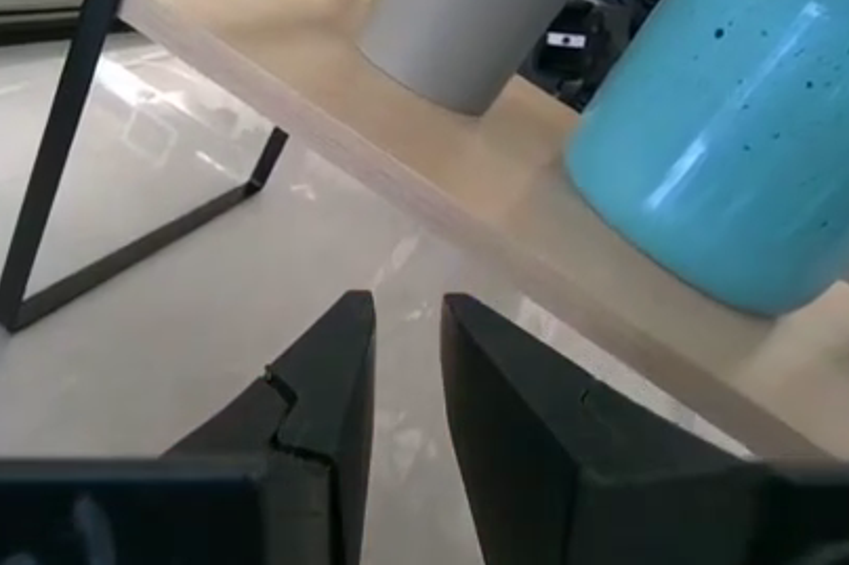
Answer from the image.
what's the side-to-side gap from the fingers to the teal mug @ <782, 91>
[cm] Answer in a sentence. The side-to-side move that centers the gripper on the teal mug @ <782, 91> is 11.2 cm to the right.
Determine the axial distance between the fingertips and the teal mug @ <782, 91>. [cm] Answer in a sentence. The teal mug @ <782, 91> lies ahead of the gripper tips, along the gripper axis, by 9.4 cm.
